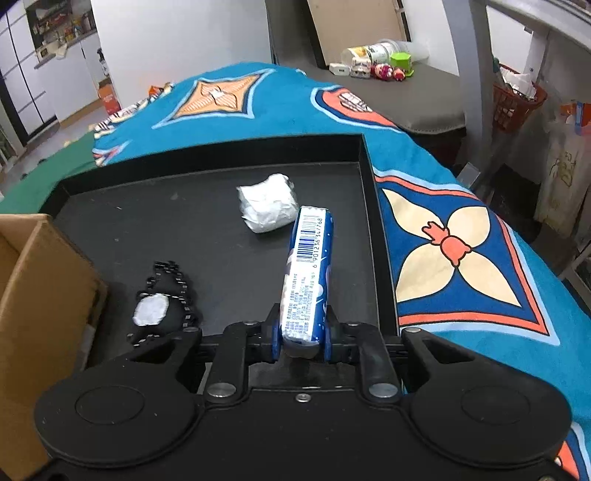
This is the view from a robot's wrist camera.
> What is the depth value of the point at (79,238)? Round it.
about 24 centimeters
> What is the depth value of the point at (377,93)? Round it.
about 46 centimeters
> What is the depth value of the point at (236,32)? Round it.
about 116 centimeters
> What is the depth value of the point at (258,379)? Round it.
about 16 centimeters
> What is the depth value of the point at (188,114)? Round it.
about 39 centimeters
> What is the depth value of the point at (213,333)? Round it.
about 18 centimeters
